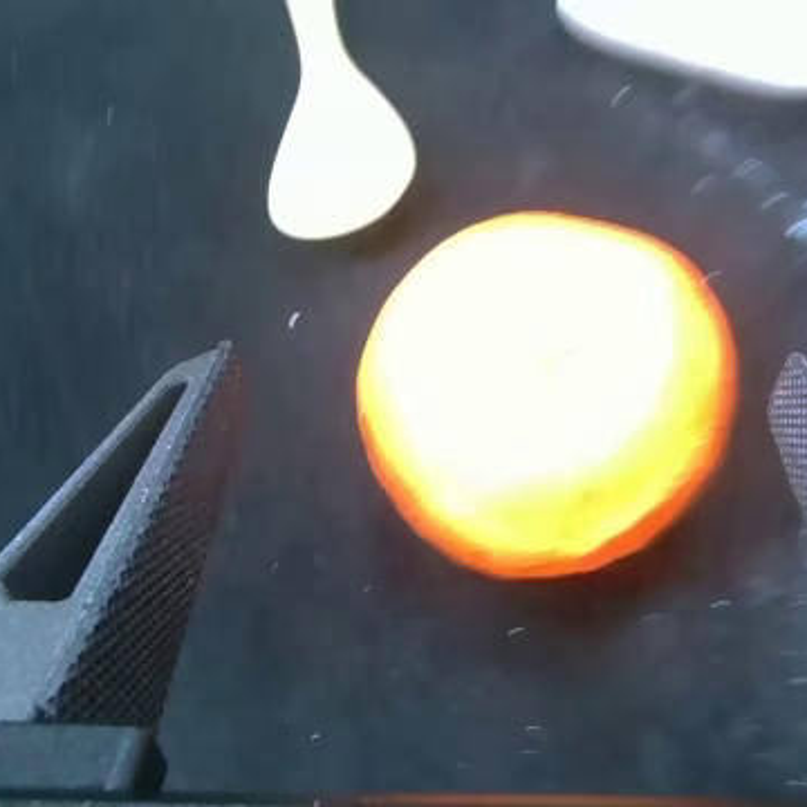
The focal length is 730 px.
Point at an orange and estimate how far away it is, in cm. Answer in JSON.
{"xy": [550, 366], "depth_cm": 13.0}
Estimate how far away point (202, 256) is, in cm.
21.1
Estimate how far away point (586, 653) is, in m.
0.163
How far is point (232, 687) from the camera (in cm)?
17.4
